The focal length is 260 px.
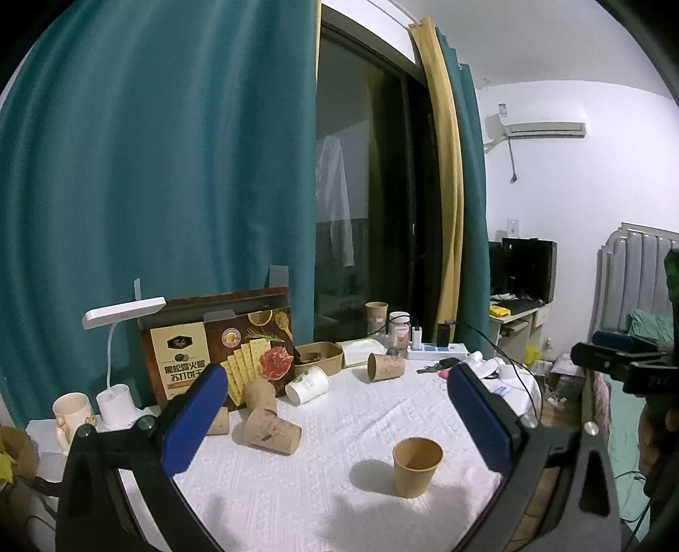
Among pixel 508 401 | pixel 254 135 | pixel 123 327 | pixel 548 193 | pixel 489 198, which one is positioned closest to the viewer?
pixel 123 327

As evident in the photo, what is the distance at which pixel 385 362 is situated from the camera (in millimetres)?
638

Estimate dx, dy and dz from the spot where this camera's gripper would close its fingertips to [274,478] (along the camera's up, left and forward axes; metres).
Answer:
(-0.269, 0.100, 0.200)

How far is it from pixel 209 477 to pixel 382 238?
1.347 m

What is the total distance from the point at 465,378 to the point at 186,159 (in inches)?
24.87

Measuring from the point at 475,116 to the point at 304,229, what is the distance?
1.625m

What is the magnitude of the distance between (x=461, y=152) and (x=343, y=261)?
3.085 feet

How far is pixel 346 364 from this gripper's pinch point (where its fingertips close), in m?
0.621

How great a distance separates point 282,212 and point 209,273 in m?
0.234

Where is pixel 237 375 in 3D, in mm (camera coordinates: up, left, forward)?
(-184, 215, 512)

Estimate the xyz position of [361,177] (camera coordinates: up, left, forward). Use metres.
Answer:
(0.670, -0.149, 1.454)

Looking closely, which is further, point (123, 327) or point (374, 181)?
point (374, 181)

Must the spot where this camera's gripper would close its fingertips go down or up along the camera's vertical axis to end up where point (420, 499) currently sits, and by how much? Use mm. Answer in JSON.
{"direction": "down", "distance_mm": 275}

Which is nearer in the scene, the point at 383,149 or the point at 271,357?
the point at 271,357

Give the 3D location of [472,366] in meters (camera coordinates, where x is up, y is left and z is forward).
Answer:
(-0.217, -0.386, 0.647)

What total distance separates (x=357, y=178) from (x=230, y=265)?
3.590 feet

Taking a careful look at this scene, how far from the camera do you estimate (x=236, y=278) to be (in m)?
0.644

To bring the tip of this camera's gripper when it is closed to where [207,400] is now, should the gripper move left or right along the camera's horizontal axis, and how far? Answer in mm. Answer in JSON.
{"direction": "left", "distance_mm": 50}

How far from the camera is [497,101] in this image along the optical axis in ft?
5.285

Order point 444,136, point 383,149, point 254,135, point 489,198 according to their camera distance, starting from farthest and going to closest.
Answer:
1. point 489,198
2. point 383,149
3. point 444,136
4. point 254,135

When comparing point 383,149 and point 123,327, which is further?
point 383,149

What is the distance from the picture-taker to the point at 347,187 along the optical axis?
1.476 metres

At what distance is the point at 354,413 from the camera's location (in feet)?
1.709

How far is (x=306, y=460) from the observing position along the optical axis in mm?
381

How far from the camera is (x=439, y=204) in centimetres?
118.3

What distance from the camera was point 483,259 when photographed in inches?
44.14

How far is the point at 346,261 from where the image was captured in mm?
1597
